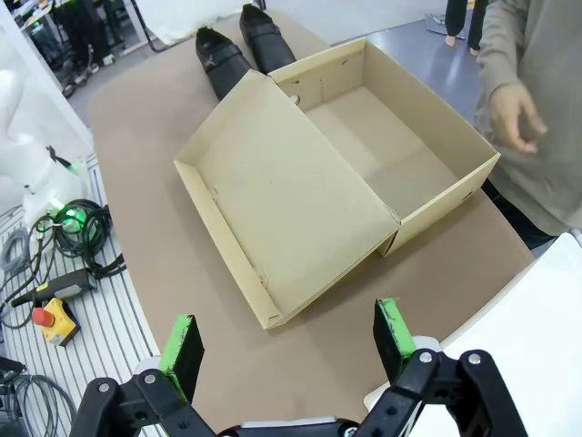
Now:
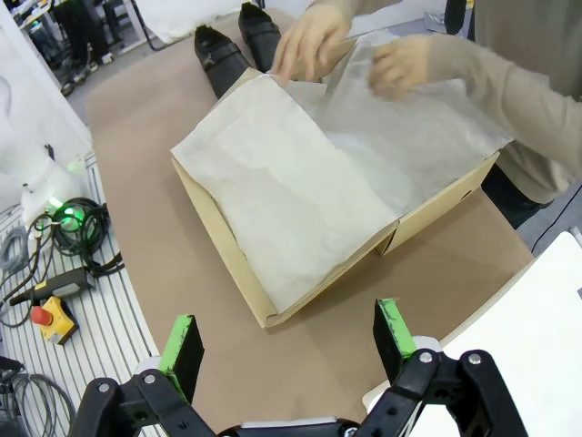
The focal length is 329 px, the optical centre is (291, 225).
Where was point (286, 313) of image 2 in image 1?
[289, 314]
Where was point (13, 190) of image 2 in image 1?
[14, 192]
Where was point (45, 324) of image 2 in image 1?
[46, 325]
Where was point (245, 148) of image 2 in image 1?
[247, 150]
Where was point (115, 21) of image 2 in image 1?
[117, 22]
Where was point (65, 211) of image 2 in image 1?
[67, 213]
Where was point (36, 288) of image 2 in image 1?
[38, 289]
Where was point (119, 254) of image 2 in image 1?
[121, 255]
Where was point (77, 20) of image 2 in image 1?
[78, 21]
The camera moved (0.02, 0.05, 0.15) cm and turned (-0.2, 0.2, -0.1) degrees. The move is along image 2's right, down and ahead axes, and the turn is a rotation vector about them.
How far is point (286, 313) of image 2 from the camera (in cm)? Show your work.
Match in image 1: (289, 314)
Lens distortion: small
Without the rotation = (289, 314) rotated by (0.2, -0.2, 0.1) degrees = (288, 313)
Shift in x = 288 - 286 = 2 px, too small to triangulate
Depth by eye ≈ 42.0 cm
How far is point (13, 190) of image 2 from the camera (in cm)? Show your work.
Match in image 1: (14, 192)
Lens distortion: too large to triangulate
Depth by eye ≈ 77.4 cm
